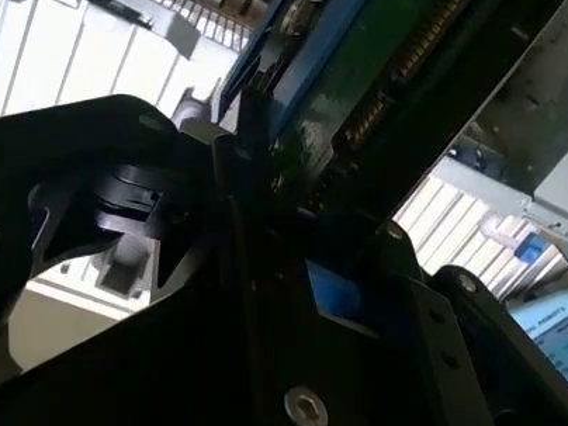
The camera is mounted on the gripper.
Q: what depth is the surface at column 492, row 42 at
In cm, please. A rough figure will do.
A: The camera is 10 cm from the surface at column 492, row 42.
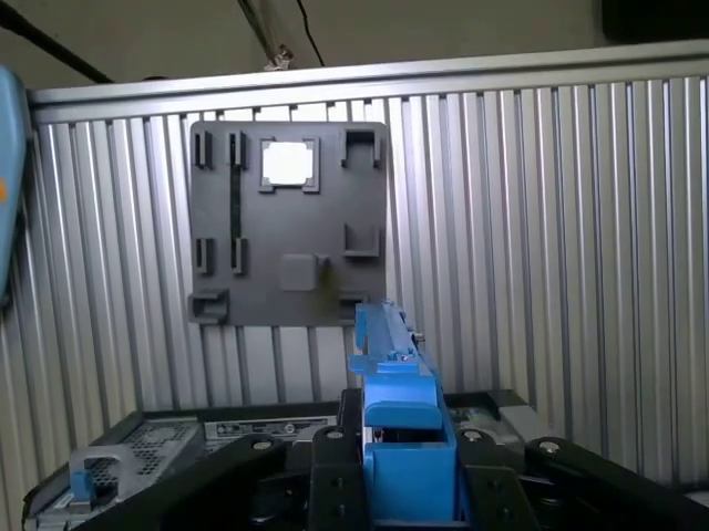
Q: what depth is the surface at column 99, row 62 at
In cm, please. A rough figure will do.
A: The camera is 126 cm from the surface at column 99, row 62.
